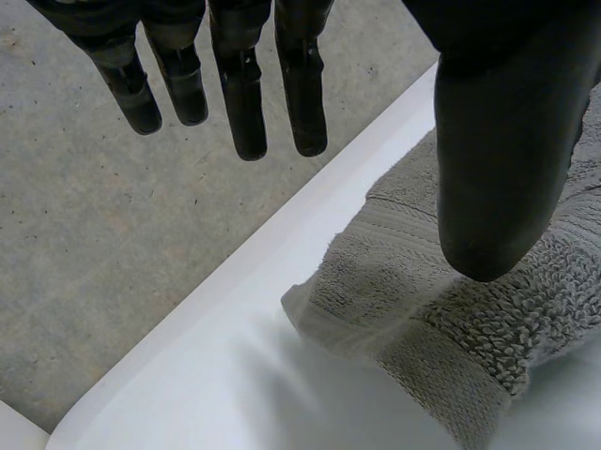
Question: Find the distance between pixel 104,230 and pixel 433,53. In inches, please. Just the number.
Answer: 28.4

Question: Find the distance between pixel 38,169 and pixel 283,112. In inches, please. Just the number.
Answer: 14.7

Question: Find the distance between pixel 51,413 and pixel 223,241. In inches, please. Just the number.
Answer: 13.0

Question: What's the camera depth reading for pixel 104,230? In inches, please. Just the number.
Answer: 20.6

